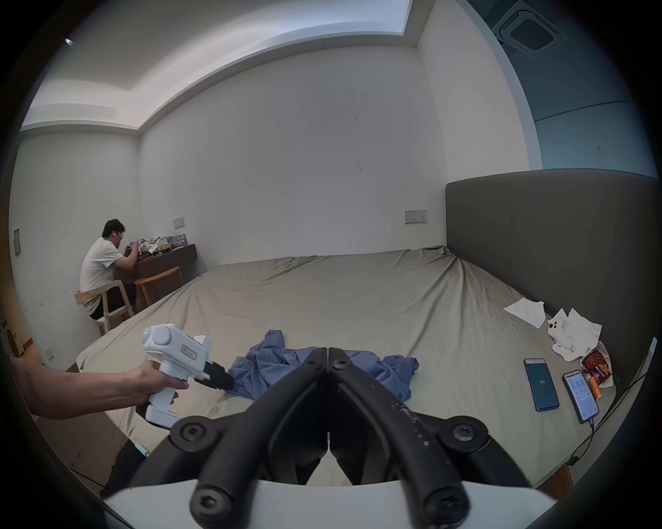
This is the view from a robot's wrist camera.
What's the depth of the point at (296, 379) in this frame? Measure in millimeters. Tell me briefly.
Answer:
Approximately 74 mm.
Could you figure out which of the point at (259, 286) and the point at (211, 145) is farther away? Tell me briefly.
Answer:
The more distant is the point at (211, 145).
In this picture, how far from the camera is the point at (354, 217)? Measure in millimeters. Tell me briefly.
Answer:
Somewhere near 1410 mm.
